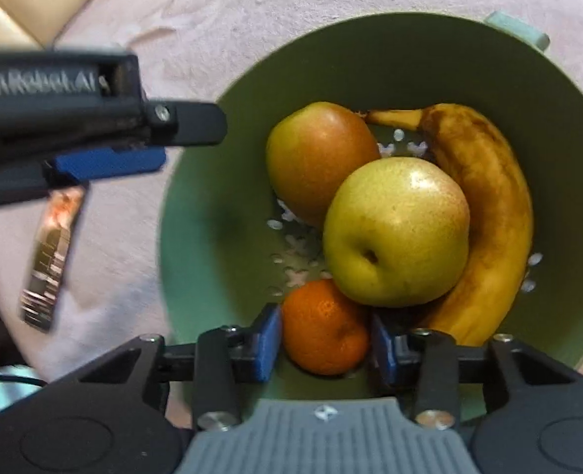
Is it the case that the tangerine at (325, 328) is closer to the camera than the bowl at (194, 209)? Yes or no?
Yes.

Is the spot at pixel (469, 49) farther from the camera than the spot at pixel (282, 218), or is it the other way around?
The spot at pixel (282, 218).

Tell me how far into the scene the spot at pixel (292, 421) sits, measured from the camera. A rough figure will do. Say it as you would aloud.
Six centimetres.

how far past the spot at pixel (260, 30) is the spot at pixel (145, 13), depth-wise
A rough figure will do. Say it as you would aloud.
Sixteen centimetres.

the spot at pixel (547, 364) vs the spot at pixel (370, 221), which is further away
The spot at pixel (370, 221).

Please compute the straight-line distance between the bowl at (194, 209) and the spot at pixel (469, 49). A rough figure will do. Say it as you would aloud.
Sixteen centimetres.

